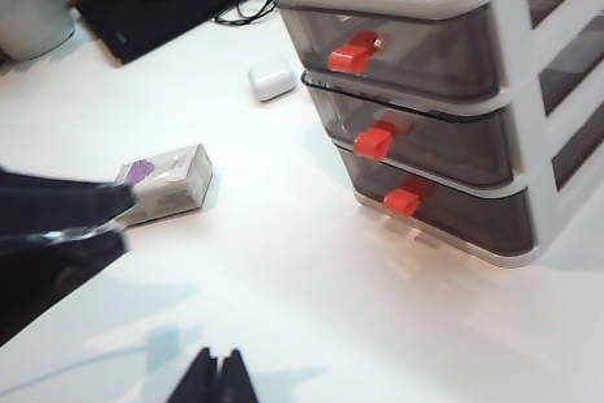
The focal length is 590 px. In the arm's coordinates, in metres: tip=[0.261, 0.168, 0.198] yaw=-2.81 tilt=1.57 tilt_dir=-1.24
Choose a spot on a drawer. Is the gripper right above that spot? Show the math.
Drawer: pixel (462, 150)
Where the gripper would land: below the image
Error right in the image ≈ 0.069 m
Error up in the image ≈ 0.187 m
Image right, in the arm's axes = (cos(yaw), sin(yaw)) = (cos(-2.81), sin(-2.81)) = (-0.946, -0.326)
Image up, in the arm's axes = (-sin(yaw), cos(yaw)) = (0.326, -0.946)
Move = error right × image right + error up × image up = 0.069 × (-0.946, -0.326) + 0.187 × (0.326, -0.946) = (-0.004, -0.199) m
Target = tip + move = (0.261, 0.168) + (-0.004, -0.199) = (0.257, -0.031) m
Distance to move = √((-0.004)² + (-0.199)²) = 0.199 m
Lined up (within 0.02 m)? 0.199 ≥ 0.02, so no
